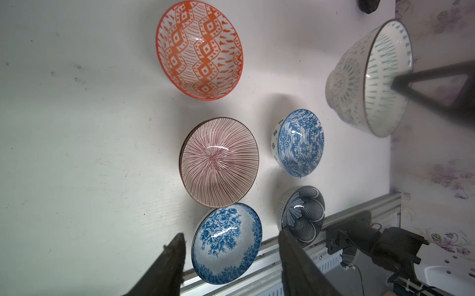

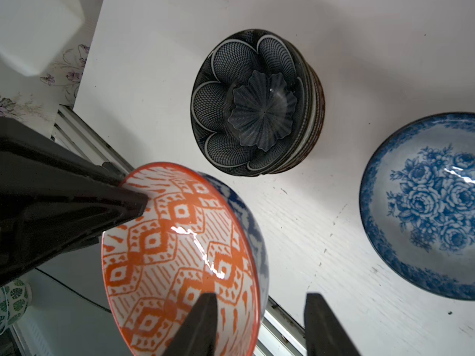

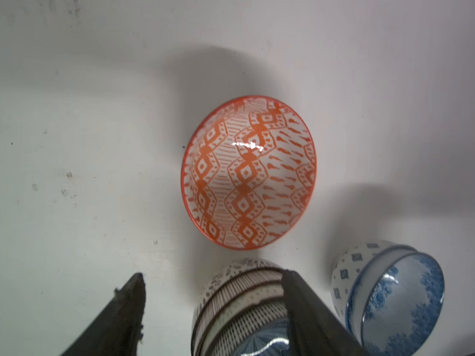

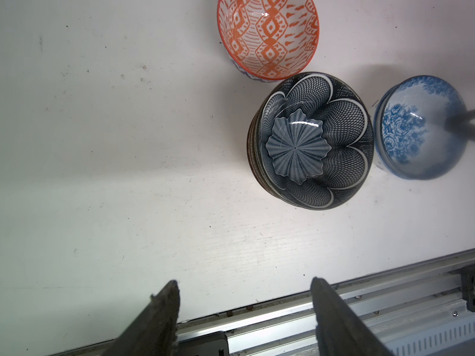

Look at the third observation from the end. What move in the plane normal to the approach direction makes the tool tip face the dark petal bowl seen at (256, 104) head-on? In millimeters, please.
left by 1 millimeter / up by 20 millimeters
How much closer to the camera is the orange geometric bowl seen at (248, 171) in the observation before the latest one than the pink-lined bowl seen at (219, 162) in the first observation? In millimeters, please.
46 millimeters
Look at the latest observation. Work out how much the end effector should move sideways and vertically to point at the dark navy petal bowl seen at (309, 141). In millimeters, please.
right by 68 millimeters / up by 21 millimeters
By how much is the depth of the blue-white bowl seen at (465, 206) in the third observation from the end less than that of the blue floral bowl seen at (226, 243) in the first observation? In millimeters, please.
86 millimeters
